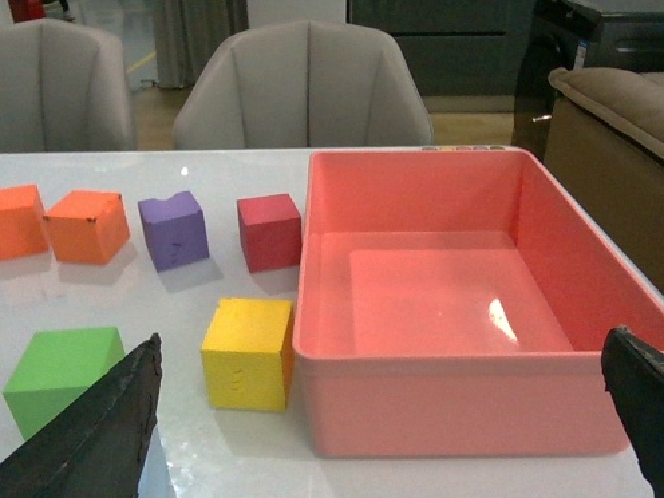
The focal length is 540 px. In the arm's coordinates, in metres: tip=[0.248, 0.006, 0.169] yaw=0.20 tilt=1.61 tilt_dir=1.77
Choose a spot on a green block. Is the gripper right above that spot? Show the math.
Green block: at (60, 371)
Going straight down, the gripper lands: below the image
Gap right in the image ≈ -0.192 m
Gap up in the image ≈ 0.200 m
Image right, in the arm's axes = (cos(yaw), sin(yaw)) = (cos(0.20), sin(0.20)) = (0.980, 0.199)
Image up, in the arm's axes = (-sin(yaw), cos(yaw)) = (-0.199, 0.980)
Move = gap right × image right + gap up × image up = -0.192 × (0.980, 0.199) + 0.200 × (-0.199, 0.980) = (-0.228, 0.158) m
Goal = tip + move = (0.248, 0.006) + (-0.228, 0.158) = (0.020, 0.164) m
Distance to move = √((-0.228)² + 0.158²) = 0.277 m
Lined up (within 0.02 m)? 0.277 ≥ 0.02, so no
